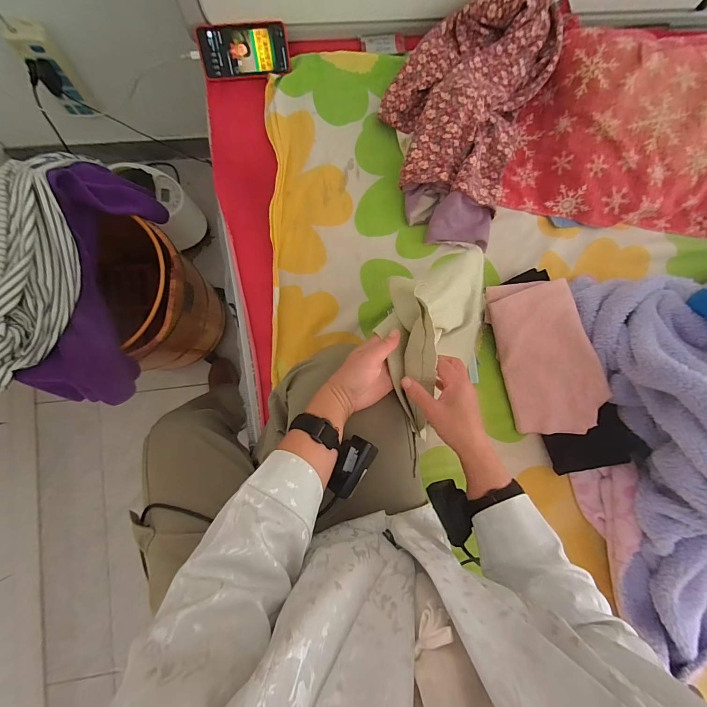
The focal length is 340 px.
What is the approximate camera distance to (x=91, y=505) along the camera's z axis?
3.283 feet

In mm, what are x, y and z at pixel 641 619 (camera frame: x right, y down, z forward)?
(466, 430, 555)

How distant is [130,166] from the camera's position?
0.85 metres

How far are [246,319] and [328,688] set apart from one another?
1.677 feet

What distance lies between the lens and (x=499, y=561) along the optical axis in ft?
1.13

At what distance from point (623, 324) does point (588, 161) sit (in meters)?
0.30

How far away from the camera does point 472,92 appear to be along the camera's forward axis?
21.98 inches

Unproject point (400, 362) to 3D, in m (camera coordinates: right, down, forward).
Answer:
(0.061, 0.011, 0.445)

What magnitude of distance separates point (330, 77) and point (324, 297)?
409mm

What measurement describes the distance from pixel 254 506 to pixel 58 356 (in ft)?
1.60

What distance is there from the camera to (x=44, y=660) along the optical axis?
0.96 metres

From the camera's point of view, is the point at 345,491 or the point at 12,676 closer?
the point at 345,491

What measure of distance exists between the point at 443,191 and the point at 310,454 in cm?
49.5

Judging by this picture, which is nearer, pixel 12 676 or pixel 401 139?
pixel 401 139

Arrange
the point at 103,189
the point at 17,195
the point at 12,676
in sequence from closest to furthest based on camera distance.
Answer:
the point at 17,195 → the point at 103,189 → the point at 12,676

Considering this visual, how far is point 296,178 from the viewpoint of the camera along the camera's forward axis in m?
0.61

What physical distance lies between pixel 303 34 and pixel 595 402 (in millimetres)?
827

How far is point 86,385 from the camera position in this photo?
22.97 inches

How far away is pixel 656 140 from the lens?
59.5 centimetres

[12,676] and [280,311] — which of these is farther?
[12,676]

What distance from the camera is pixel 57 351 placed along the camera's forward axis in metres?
0.56

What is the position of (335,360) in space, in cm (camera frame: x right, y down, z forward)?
(-2.4, 1.0, 46.9)

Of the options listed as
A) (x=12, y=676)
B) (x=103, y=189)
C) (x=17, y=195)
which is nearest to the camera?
(x=17, y=195)
